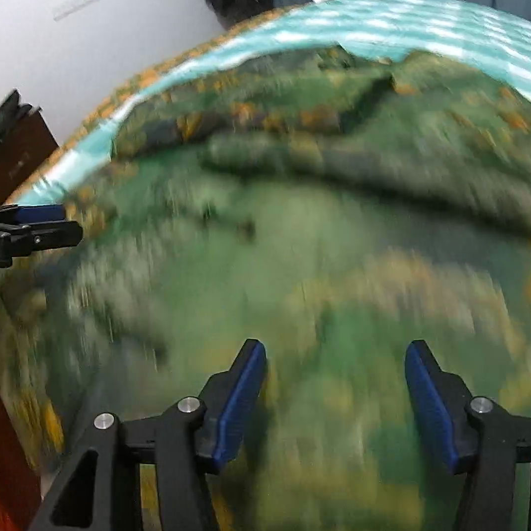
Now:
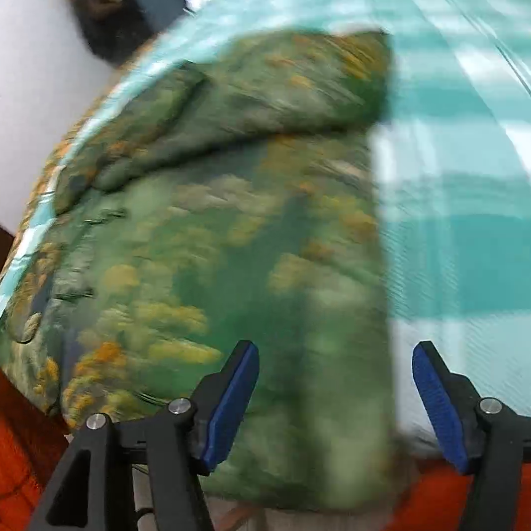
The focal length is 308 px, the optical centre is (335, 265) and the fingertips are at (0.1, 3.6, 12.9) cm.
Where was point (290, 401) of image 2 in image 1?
out of view
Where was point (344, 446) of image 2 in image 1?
out of view
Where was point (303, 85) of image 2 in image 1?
out of view
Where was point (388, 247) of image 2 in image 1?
out of view
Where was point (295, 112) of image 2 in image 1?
out of view
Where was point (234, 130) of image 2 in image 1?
[481, 197]
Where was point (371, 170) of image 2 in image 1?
out of view
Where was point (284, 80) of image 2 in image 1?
out of view
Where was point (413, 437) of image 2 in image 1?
out of view
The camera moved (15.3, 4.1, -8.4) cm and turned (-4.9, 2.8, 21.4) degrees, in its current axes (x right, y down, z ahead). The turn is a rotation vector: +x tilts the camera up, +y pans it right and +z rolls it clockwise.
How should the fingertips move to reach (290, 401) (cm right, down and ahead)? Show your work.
Match in image 1: out of view, so can't triangulate
Depth ≈ 14.9 cm
Right of the camera ≈ -2.4 cm
Down from the camera ≈ 7.1 cm
From the fingertips = (right, down, depth) - fingertips = (-2.4, 7.1, 14.9) - (0.1, 3.6, 12.9) = (-2.5, 3.5, 2.0) cm
Would closing now pinch that exact spot? no
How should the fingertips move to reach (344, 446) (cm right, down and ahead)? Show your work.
Match in image 1: out of view, so can't triangulate
Depth ≈ 13.5 cm
Right of the camera ≈ 0.4 cm
Down from the camera ≈ 9.0 cm
From the fingertips = (right, down, depth) - fingertips = (0.4, 9.0, 13.5) - (0.1, 3.6, 12.9) = (0.3, 5.4, 0.6) cm
Would closing now pinch that exact spot? no
